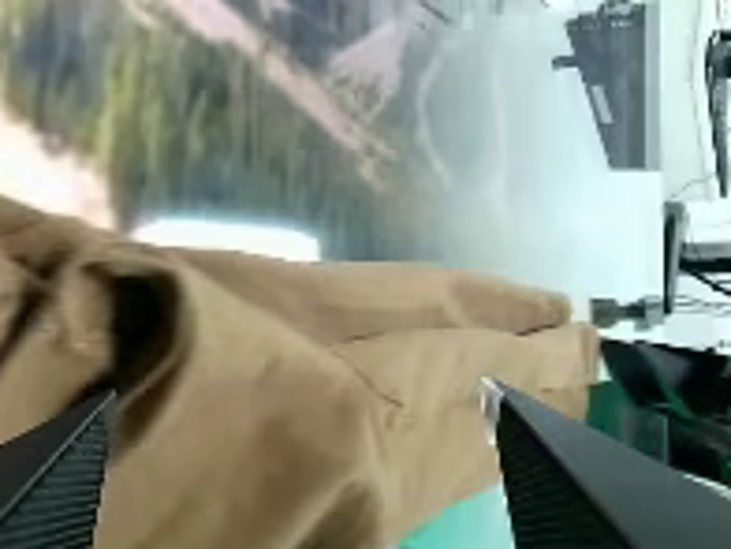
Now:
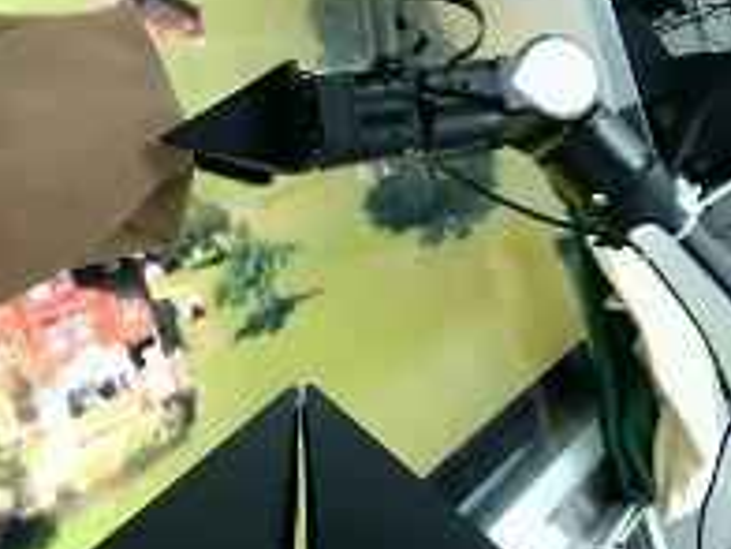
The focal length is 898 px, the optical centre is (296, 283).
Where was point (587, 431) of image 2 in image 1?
out of view
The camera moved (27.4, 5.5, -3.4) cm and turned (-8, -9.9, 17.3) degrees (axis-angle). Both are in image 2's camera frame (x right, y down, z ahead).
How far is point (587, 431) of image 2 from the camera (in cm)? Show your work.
Same point in image 1: out of view, so can't triangulate
Estimated depth ≈ 92.5 cm
